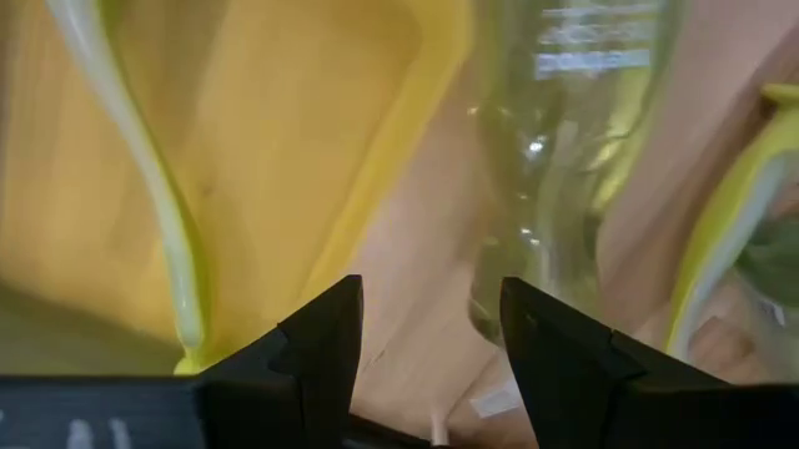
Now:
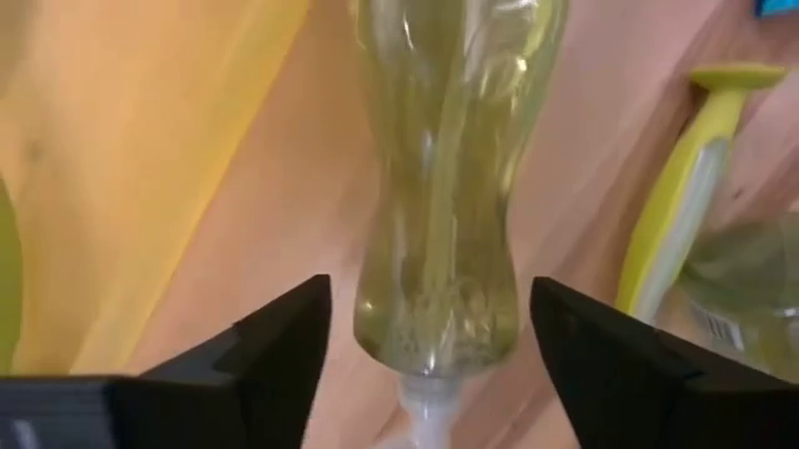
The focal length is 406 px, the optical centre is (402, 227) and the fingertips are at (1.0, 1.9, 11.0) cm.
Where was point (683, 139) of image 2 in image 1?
[750, 148]
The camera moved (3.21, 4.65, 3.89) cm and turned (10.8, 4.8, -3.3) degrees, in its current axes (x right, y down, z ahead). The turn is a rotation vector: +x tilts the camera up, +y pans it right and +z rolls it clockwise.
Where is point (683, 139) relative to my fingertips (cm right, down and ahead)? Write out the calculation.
Same point in image 1: (750, 148)
Lens distortion: small
Corrected for the turn = (750, 148) rotated by (-10.8, -4.8, 3.3) degrees = (692, 246)
Shift in y = 246 - 139 = 107 px
Pixels from centre = 246 - 227 = 19 px
Depth = (focal length · move down - pixels from centre · move ahead) / shift = (406 · 4.65 - 19 · 3.89) / 107 = (1887.9 - 73.91) / 107 = 1813.99 / 107 = 17.0 cm
Right of the camera ≈ 12.0 cm
Down from the camera ≈ -3.8 cm
Offset = (right, down, depth) - fingertips = (12.0, -3.8, 17.0) - (1.0, 1.9, 11.0) = (11.0, -5.7, 6.0) cm
Would closing now pinch that exact spot? no
